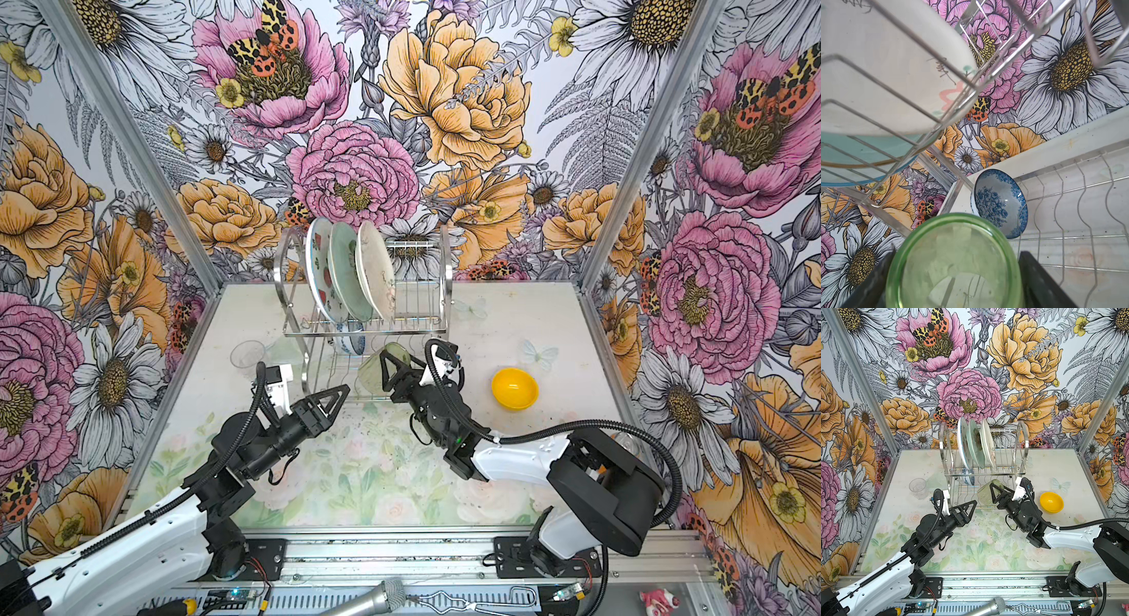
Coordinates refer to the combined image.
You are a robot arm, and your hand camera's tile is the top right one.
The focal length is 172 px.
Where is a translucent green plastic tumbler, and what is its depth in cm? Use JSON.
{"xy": [954, 275], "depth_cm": 7.5}
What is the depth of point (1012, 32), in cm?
40.0
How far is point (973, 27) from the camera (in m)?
0.43
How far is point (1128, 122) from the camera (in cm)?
34.5
